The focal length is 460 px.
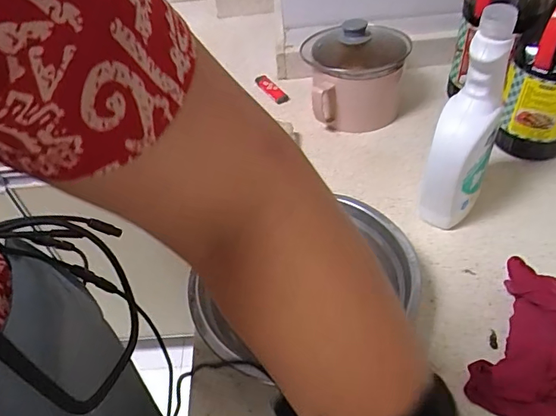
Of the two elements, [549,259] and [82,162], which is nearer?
[82,162]

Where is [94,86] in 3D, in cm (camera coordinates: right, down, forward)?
(-6.0, -4.0, 15.2)

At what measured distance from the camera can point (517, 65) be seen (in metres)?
0.626

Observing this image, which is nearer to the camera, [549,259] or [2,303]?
[2,303]

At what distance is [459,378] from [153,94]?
403 millimetres

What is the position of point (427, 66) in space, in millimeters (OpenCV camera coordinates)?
(280, -266, 866)

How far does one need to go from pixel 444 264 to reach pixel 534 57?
29.7cm

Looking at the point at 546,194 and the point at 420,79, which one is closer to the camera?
the point at 546,194

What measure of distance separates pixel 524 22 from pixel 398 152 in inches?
9.43

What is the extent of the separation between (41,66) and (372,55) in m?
0.668

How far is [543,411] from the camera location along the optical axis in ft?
1.318

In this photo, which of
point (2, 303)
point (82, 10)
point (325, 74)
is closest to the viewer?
point (82, 10)

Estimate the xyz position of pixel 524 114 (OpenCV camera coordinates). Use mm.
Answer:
(333, -126, 626)

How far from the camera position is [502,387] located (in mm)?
416

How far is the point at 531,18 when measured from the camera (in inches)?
25.18

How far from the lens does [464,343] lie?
463 mm

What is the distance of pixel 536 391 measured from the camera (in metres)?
0.407

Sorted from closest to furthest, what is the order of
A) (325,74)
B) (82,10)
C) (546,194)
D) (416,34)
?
(82,10)
(546,194)
(325,74)
(416,34)

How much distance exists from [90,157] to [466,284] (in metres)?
0.464

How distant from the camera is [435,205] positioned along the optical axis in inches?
21.60

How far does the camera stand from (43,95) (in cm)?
14.0

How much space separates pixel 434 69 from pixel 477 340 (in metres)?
0.572

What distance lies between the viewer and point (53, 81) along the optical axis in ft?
0.459
